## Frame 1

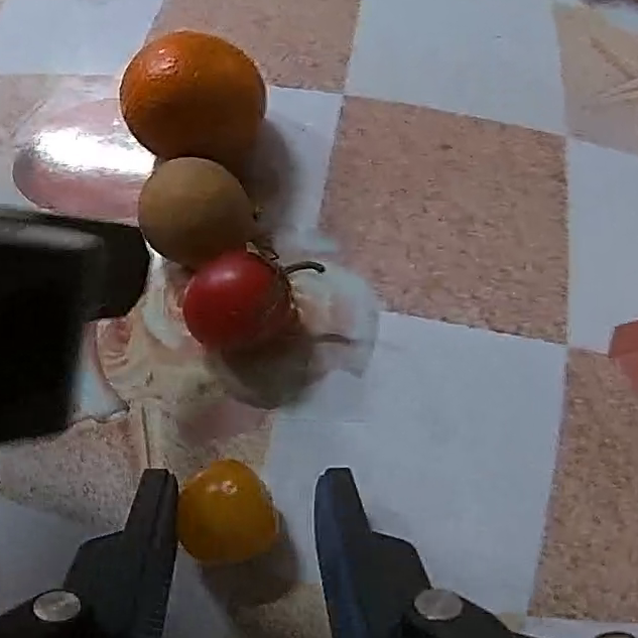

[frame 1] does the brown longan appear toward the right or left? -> Left.
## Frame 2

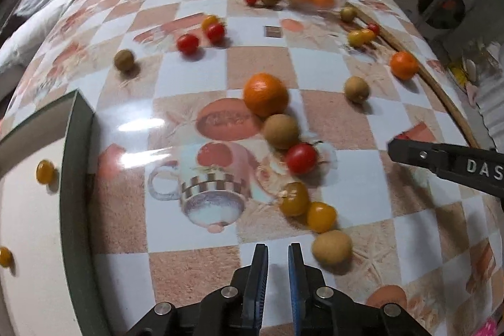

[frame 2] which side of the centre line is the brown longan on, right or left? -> Right.
